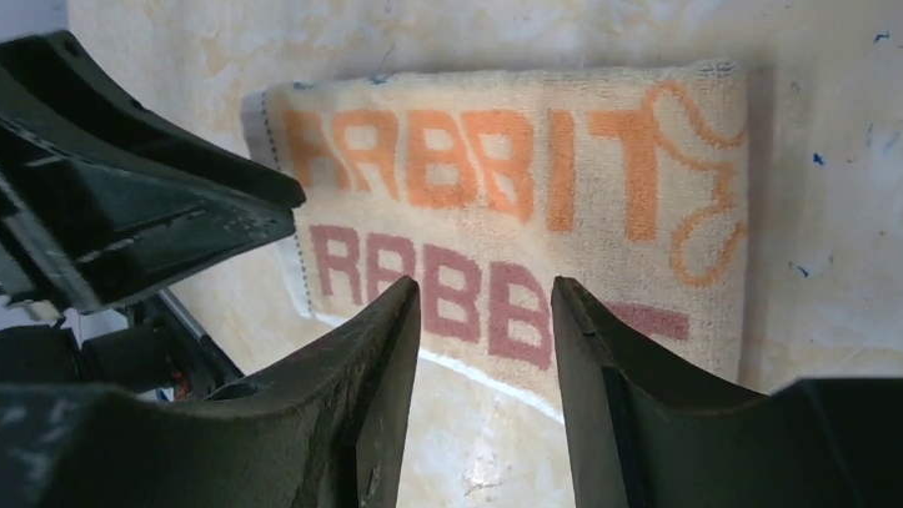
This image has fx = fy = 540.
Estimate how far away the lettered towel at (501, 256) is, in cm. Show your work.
Real size ~ 13.0 cm
Edge pixels: (494, 71), (507, 389)
Size in pixels = sqrt((507 - 494)**2 + (389 - 71)**2) = 318 px
Depth = focal length * real size / size in pixels = 540 * 13.0 / 318 = 22.1 cm
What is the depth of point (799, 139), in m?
0.158
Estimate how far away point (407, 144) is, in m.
0.232
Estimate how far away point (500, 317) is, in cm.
22.3
